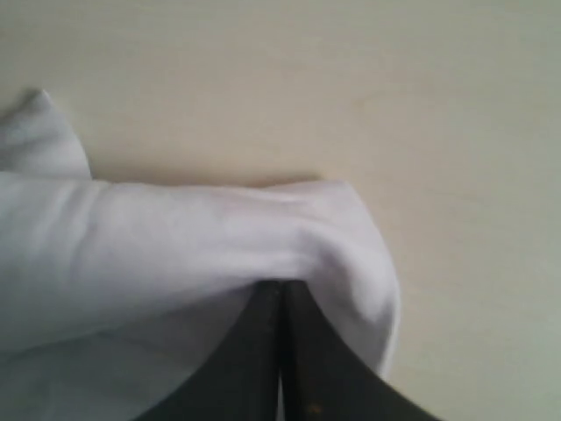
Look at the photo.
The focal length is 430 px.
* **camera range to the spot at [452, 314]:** 0.12 m
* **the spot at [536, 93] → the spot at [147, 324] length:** 0.12 m
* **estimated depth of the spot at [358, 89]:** 0.13 m
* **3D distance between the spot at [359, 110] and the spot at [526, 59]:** 0.05 m
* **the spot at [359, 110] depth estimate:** 0.12 m
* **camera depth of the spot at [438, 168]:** 0.12 m
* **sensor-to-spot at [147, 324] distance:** 0.12 m
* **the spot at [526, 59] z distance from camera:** 0.12 m
